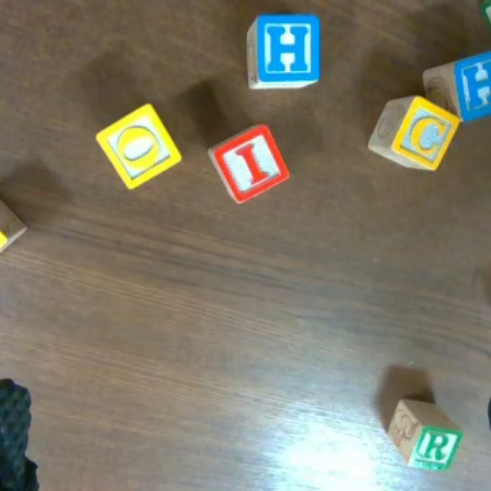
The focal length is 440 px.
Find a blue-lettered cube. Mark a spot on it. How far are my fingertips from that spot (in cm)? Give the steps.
Where the fingertips would meet: at (241, 403), depth ~ 9.5 cm
Blue-lettered cube: at (468, 86), depth ~ 22.9 cm
Ahead = object depth - fingertip depth = 22.9 - 9.5 = 13.4 cm
Right of the fingertips ~ 11.7 cm
Down from the fingertips ~ -11.7 cm
Straight-line distance = sqrt(ahead**2 + right**2 + down**2) = sqrt(13.4**2 + 11.7**2 + (-11.7)**2) = 21.3 cm
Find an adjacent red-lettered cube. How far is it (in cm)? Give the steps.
Position in the image: (247, 157)
Edge pixels: (221, 178), (278, 150)
Size in pixels = sqrt((278 - 221)**2 + (178 - 150)**2) = 64 px
Real size ~ 3.1 cm
Depth = focal length * real size / size in pixels = 440 * 3.1 / 64 = 21.3 cm
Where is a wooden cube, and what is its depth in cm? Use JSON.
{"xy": [426, 434], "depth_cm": 27.2}
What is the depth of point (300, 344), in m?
0.282
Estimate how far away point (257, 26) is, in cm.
20.7
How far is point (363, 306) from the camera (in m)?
0.283
